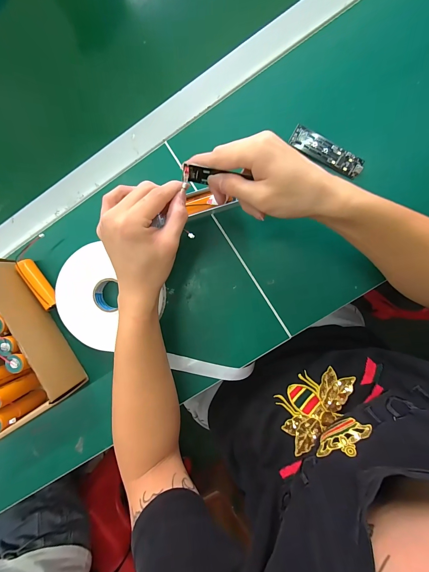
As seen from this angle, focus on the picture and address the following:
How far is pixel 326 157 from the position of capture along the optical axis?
31.7 cm

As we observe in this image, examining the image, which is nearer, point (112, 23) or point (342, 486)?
point (342, 486)

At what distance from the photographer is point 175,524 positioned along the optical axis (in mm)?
242

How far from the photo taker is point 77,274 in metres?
0.333

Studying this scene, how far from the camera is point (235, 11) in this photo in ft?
2.833

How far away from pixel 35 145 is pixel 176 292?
906mm

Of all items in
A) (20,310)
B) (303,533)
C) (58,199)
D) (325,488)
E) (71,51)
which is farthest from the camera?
(71,51)

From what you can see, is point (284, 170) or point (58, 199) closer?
point (284, 170)

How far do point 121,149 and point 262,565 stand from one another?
0.437m

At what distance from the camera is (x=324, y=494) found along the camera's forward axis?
0.712 feet

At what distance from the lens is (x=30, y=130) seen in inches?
33.00

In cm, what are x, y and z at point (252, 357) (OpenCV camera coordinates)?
(4.9, 9.4, 33.8)

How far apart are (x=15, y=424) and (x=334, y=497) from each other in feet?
1.082

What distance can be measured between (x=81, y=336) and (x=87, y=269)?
3.45 inches

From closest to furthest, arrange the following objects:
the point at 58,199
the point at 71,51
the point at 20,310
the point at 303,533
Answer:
the point at 303,533 < the point at 20,310 < the point at 58,199 < the point at 71,51

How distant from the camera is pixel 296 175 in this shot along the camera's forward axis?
0.716ft

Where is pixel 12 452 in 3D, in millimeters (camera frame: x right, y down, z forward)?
(-287, 236, 370)

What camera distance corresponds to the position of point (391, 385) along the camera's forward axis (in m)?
0.295

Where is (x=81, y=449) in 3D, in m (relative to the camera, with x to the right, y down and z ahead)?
(-0.185, 0.229, 0.363)

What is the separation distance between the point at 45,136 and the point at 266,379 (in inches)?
40.97

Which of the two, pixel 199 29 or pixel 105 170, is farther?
pixel 199 29

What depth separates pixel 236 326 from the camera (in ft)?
1.116

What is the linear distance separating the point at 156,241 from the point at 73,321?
184 mm
